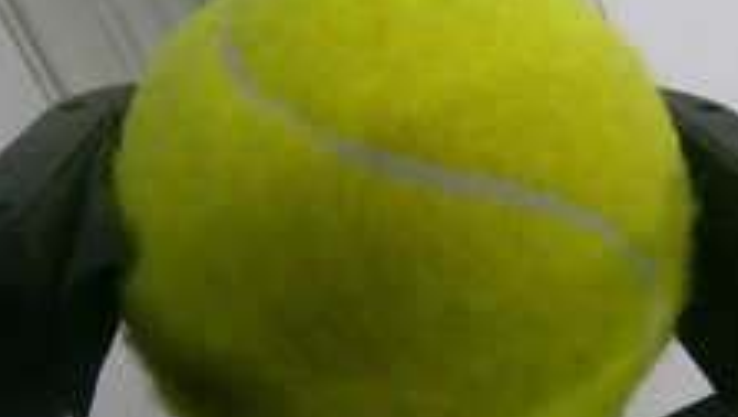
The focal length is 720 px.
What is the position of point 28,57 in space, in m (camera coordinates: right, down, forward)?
(-0.090, -0.040, 0.185)

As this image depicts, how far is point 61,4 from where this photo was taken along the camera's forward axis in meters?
0.183

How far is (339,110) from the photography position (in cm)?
5.7

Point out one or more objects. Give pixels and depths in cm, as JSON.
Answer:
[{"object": "fuzzy yellow tennis ball", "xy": [402, 220], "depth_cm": 5.5}]

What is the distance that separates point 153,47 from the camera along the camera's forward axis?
7.53 inches

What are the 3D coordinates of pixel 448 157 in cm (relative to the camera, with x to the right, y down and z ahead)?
(0.6, -0.4, 5.5)

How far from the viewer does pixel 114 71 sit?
19.1 centimetres

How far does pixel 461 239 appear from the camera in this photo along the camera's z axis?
0.183 ft

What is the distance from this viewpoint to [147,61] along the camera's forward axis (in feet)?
0.630

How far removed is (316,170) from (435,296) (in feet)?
0.044

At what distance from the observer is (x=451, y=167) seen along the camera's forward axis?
55 mm

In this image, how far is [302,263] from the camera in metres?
0.057
